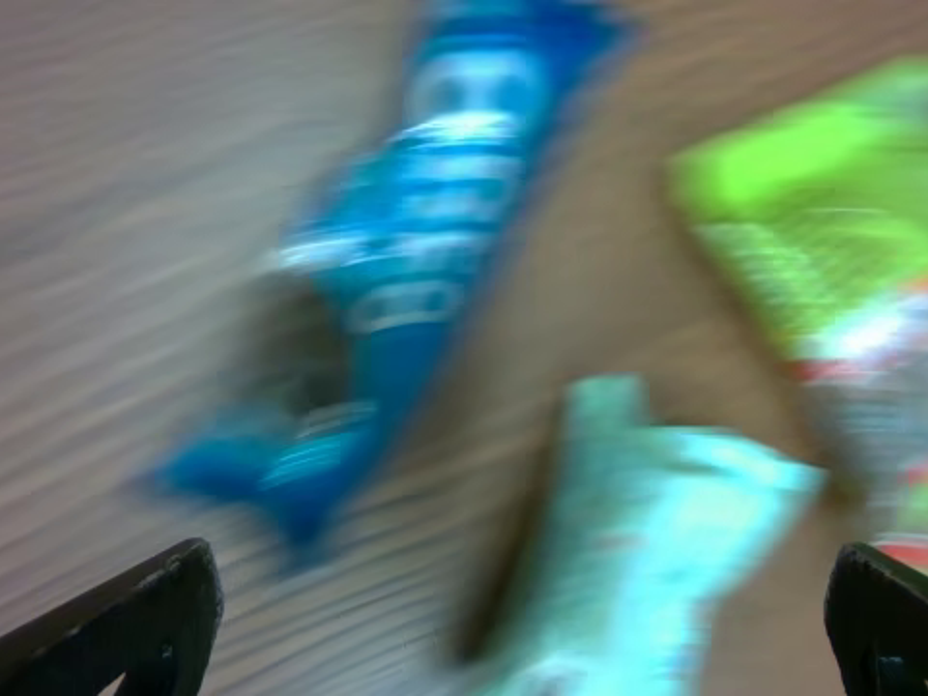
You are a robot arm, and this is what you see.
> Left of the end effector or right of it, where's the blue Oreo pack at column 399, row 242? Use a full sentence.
In this image, the blue Oreo pack at column 399, row 242 sits on the gripper's left.
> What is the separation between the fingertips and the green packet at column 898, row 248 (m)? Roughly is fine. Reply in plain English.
Straight-line range from the fingertips to the green packet at column 898, row 248: 0.24m.
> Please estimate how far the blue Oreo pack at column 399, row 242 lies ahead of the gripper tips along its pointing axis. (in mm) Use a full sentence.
To be level with the blue Oreo pack at column 399, row 242, the gripper must still advance 104mm.
